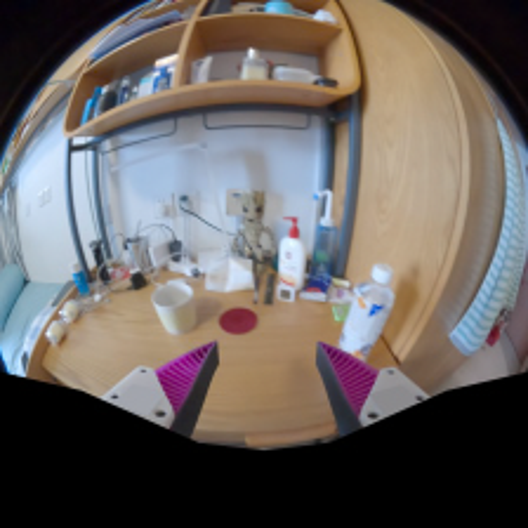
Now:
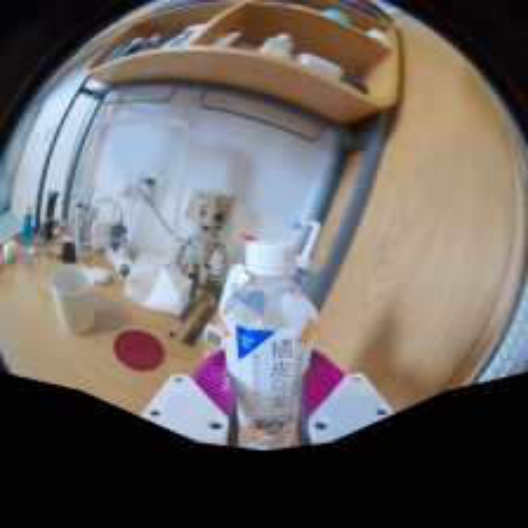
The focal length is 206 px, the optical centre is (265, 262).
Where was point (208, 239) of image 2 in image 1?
[255, 226]
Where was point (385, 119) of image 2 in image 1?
[355, 97]
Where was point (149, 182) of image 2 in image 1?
[183, 199]
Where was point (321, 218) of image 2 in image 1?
[329, 183]
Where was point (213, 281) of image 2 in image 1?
[265, 255]
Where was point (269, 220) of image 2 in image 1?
[291, 196]
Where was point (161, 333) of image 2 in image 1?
[247, 304]
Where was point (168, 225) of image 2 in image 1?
[212, 225]
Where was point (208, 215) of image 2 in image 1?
[251, 210]
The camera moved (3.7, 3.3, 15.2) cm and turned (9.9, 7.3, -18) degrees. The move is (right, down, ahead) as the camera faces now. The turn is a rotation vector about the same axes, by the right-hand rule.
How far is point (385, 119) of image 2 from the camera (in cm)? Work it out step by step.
In image 1: (355, 97)
Lens distortion: too large to triangulate
Estimated depth ≈ 28.6 cm
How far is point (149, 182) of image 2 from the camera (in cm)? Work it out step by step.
In image 1: (183, 199)
Lens distortion: too large to triangulate
Estimated depth ≈ 48.1 cm
